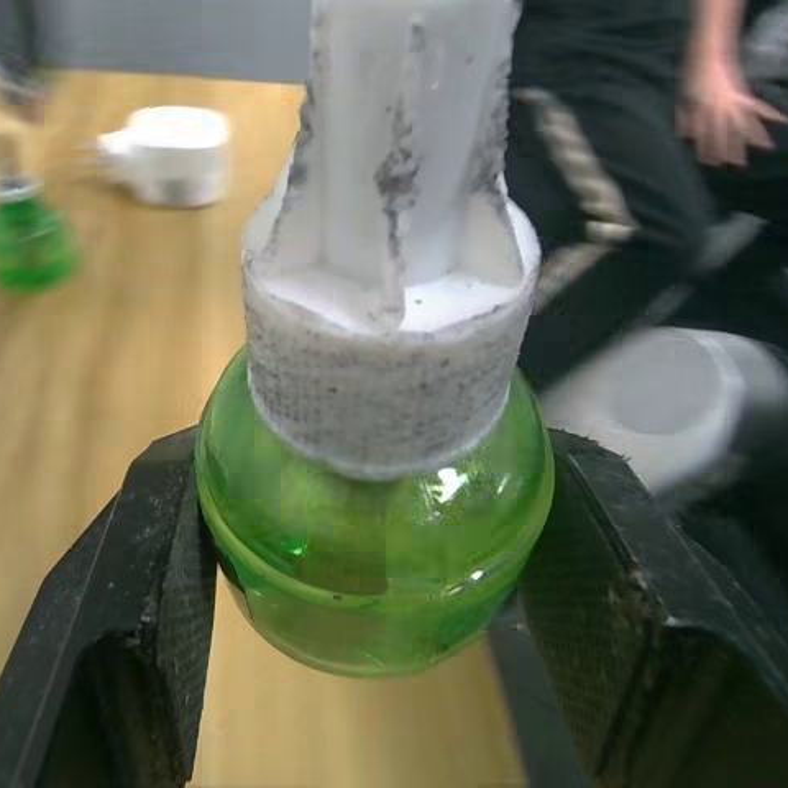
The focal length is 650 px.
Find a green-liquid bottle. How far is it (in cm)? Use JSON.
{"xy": [370, 578], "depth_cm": 6.3}
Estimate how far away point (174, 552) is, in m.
0.064
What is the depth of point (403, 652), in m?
0.072
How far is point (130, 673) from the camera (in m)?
0.059
